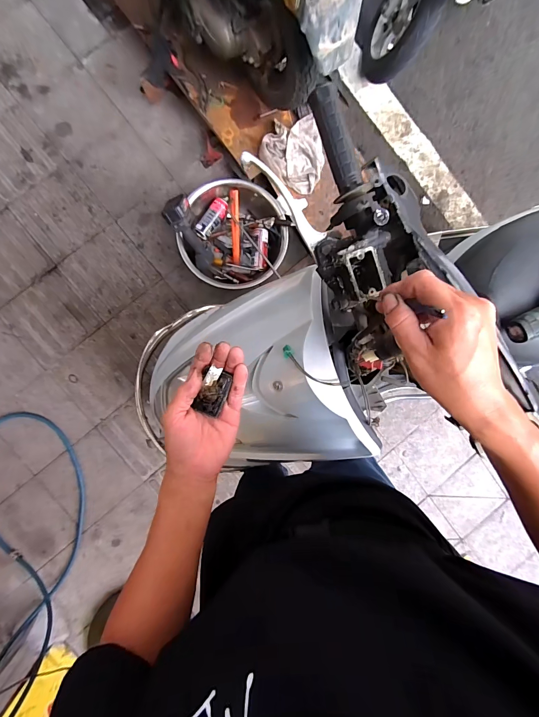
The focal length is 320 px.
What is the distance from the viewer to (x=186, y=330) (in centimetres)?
77.7

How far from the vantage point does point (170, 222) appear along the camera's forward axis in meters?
1.09

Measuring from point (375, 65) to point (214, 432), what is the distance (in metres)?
1.67

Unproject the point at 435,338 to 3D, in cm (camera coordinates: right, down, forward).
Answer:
(13.5, -1.6, 26.3)

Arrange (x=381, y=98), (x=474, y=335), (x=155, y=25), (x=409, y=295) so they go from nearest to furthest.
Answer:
(x=474, y=335)
(x=409, y=295)
(x=155, y=25)
(x=381, y=98)

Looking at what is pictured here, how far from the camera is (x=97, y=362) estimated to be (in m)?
1.27

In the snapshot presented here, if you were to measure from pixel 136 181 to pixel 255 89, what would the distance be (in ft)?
1.85

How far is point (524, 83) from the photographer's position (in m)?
1.41

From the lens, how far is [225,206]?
1.26 metres

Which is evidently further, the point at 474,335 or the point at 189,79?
the point at 189,79

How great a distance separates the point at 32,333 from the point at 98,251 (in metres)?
0.41

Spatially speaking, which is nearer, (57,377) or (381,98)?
(57,377)

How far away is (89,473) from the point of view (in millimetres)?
1280

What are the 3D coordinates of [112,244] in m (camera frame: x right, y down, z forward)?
(-0.633, -0.459, 1.298)

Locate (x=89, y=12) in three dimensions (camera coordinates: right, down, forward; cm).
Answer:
(-70.7, -135.6, 126.2)

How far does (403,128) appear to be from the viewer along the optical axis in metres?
1.42

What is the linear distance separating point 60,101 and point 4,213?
0.49 meters

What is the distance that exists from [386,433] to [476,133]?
1.38 m

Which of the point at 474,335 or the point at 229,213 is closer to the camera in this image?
the point at 474,335

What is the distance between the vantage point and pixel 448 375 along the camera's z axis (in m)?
0.26

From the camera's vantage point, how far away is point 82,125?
1.28 meters

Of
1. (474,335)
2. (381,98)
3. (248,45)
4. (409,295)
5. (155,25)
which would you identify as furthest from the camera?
(381,98)

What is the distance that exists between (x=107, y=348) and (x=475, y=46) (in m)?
2.03
